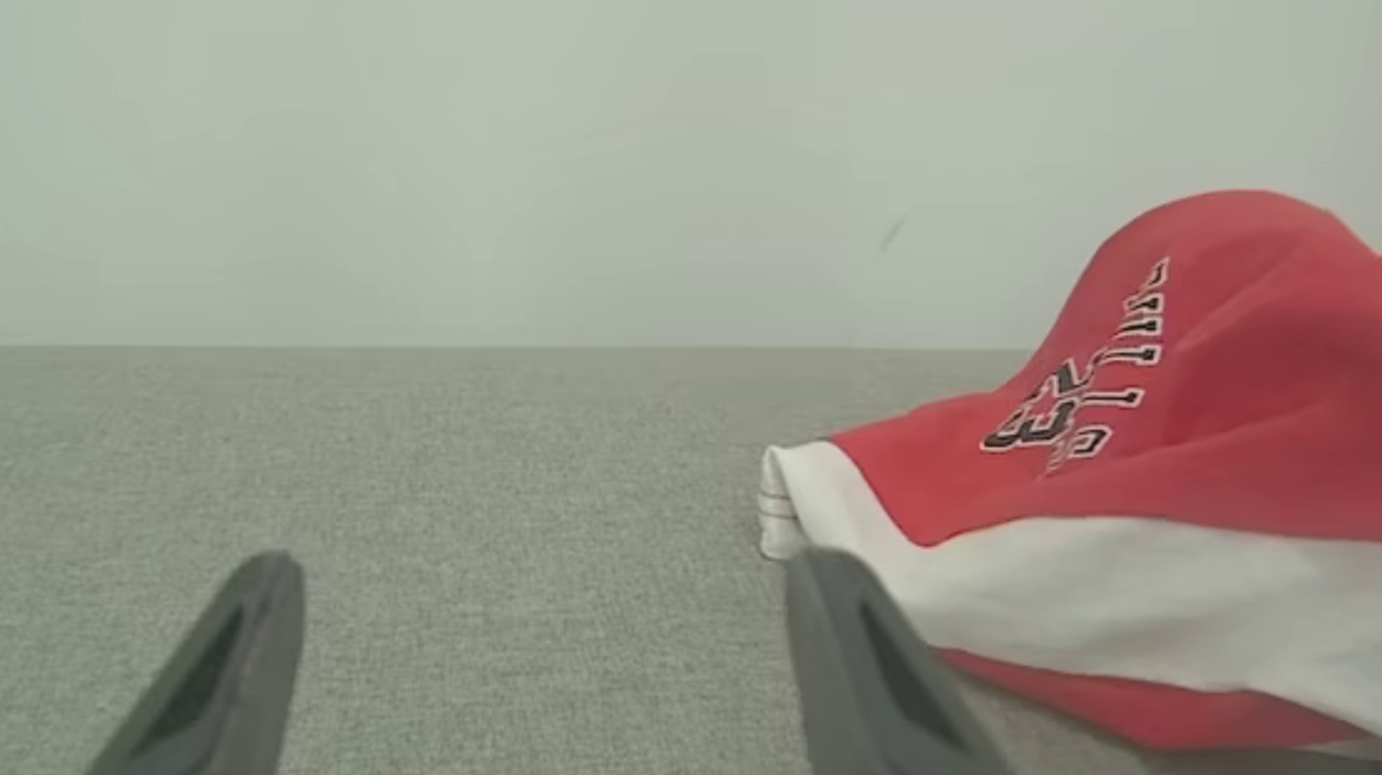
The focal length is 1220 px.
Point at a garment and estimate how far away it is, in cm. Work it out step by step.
Location: (1276, 530)
Endpoints: (1154, 745), (1365, 246)
Size in the image = √((1365 - 1154)² + (745 - 246)²) = 542 px
Real size ≈ 10.6 cm
Distance = focal length · real size / size in the image = 1220 · 10.6 / 542 = 23.9 cm
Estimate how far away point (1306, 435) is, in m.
0.23
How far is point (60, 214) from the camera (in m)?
0.56
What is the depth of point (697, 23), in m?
0.56
